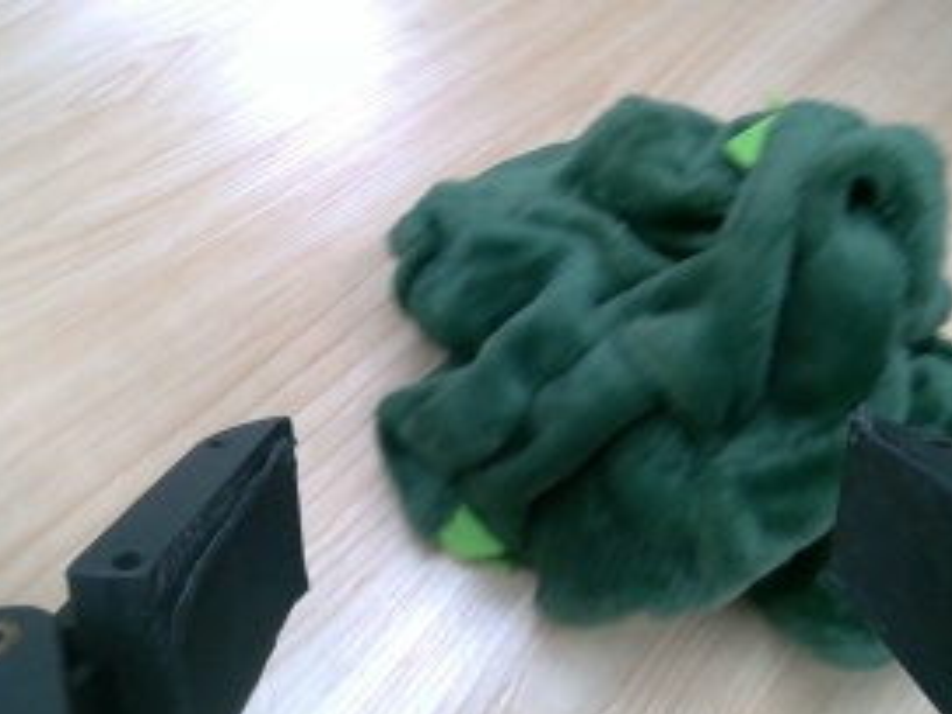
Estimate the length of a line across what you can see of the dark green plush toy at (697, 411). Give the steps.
Actual span ≈ 13.3 cm
Edges: (682, 612), (720, 123)
Span in pixels = sqrt((720 - 682)^2 + (612 - 123)^2) = 490 px
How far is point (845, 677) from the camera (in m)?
0.195
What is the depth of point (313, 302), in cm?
25.0
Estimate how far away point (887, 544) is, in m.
0.088
